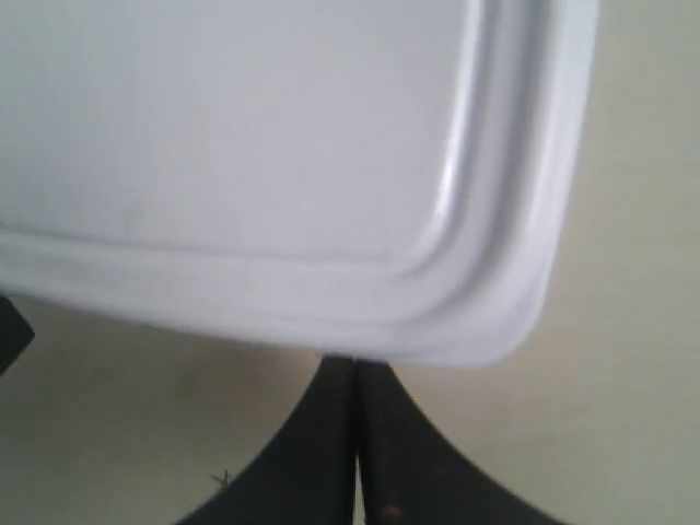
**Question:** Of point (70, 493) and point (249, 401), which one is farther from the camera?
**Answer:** Point (70, 493).

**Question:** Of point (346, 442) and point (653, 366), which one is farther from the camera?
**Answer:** Point (653, 366).

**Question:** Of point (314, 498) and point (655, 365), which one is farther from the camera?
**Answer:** Point (655, 365).

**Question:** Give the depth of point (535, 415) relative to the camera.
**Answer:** Roughly 14.3 cm.

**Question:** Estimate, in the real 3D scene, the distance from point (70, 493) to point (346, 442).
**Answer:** Roughly 20.5 cm.

